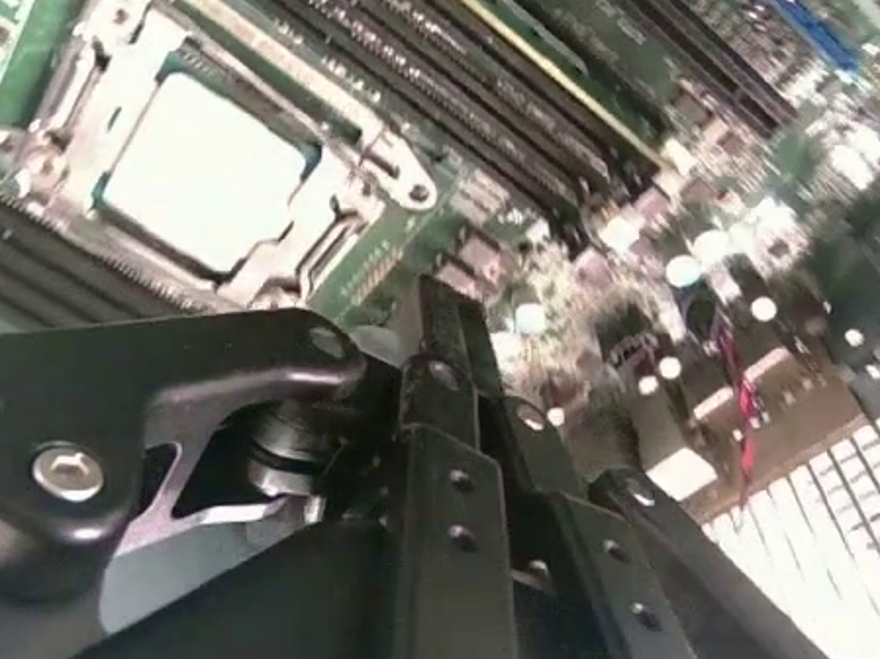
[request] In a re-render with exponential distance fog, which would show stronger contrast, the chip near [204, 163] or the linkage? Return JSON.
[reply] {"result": "the linkage"}
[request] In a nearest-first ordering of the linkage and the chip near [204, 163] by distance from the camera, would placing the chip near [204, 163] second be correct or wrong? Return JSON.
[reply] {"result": "correct"}
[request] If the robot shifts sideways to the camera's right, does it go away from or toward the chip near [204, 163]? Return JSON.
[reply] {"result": "away from"}
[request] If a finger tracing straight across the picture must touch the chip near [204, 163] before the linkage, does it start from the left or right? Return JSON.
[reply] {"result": "left"}
